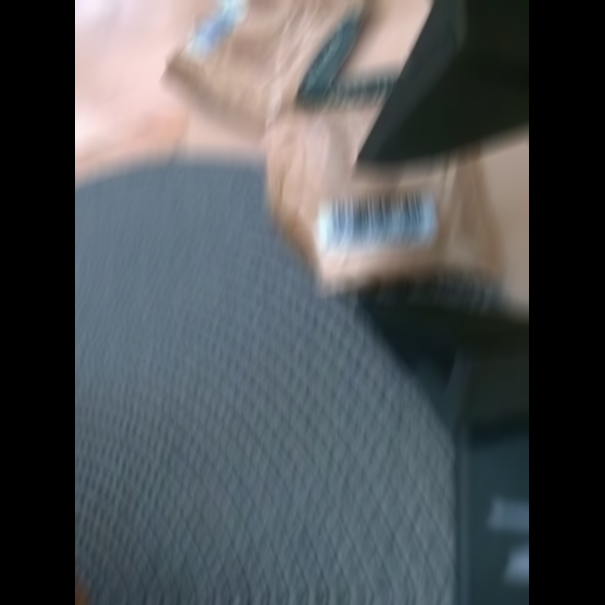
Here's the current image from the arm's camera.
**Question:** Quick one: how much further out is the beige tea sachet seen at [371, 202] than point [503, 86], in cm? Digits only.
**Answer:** 4.7

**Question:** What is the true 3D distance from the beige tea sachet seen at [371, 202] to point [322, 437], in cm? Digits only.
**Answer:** 6.6

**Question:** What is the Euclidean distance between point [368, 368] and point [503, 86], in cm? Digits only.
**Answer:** 7.5

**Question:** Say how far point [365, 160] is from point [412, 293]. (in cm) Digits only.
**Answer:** 3.8

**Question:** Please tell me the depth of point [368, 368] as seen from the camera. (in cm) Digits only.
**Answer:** 11.4

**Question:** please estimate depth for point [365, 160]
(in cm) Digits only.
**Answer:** 9.7

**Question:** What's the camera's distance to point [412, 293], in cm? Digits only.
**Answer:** 11.2

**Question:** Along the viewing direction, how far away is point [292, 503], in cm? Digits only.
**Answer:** 11.5

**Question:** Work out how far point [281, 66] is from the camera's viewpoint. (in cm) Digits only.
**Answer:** 14.4

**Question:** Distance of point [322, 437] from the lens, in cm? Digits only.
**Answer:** 11.5

